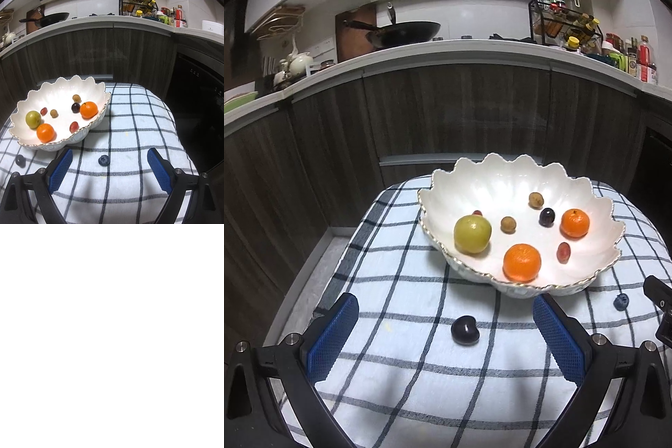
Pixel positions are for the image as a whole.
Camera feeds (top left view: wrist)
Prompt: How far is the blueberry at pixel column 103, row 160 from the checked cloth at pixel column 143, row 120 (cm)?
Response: About 15.1 cm

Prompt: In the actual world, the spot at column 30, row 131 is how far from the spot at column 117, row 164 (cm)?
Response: About 24.1 cm

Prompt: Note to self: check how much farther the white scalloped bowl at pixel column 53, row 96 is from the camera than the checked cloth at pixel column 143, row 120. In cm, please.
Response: About 6.0 cm

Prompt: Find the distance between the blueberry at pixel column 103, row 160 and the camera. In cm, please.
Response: About 18.0 cm

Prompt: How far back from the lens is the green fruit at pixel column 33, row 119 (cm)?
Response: About 21.9 cm

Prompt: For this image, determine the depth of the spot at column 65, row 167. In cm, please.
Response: About 8.4 cm

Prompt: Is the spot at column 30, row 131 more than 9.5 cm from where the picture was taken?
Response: Yep

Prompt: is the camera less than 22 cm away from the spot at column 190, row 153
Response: Nope

